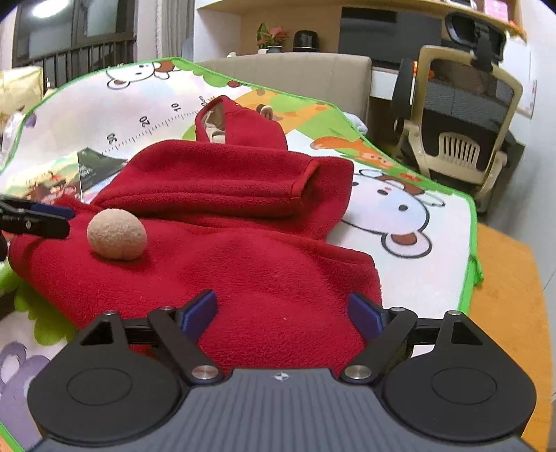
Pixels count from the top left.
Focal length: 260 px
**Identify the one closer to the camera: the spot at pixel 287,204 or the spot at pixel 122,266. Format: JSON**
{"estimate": "spot at pixel 122,266"}

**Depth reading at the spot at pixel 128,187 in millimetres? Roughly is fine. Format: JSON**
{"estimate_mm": 242}

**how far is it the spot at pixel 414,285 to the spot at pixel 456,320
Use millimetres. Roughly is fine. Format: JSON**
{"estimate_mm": 147}

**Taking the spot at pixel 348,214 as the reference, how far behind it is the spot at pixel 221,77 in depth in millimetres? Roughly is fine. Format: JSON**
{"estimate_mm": 443}

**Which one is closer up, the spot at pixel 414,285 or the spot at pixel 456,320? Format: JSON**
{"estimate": "spot at pixel 456,320"}

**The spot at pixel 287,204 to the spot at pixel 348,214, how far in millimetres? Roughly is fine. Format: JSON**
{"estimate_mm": 121}

